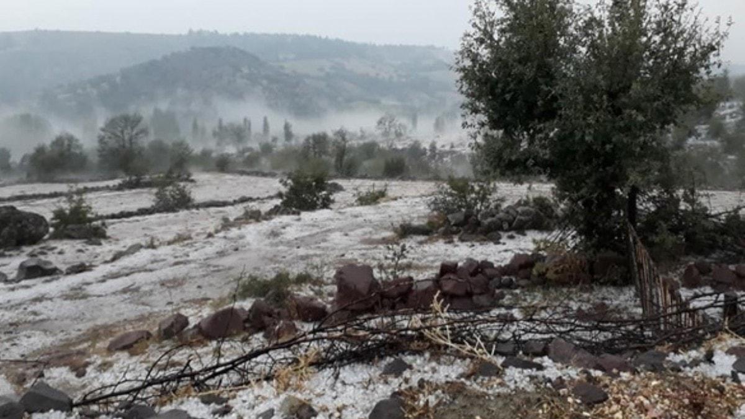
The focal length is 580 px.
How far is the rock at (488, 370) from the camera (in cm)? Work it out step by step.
Opposite edges: (476, 368), (500, 371)
Real span ≈ 15.5 cm
Apparent span = √((500 − 476)² + (371 − 368)²) = 24 px
Distance = focal length × real span ÷ apparent span = 580 × 15.5 ÷ 24 = 374.6 cm
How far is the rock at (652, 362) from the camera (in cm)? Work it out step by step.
Opposite edges: (633, 361), (665, 361)
Real span ≈ 20.2 cm
Apparent span = 665 − 633 = 32 px
Distance = focal length × real span ÷ apparent span = 580 × 20.2 ÷ 32 = 366.1 cm
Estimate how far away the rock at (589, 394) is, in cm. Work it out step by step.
Opposite edges: (573, 385), (605, 401)
Real span ≈ 19.4 cm
Apparent span = √((605 − 573)² + (401 − 385)²) = 36 px
Distance = focal length × real span ÷ apparent span = 580 × 19.4 ÷ 36 = 312.6 cm
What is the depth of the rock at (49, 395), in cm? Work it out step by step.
Opposite edges: (19, 401), (71, 399)
Real span ≈ 34.1 cm
Apparent span = √((71 − 19)² + (401 − 399)²) = 52 px
Distance = focal length × real span ÷ apparent span = 580 × 34.1 ÷ 52 = 380.3 cm
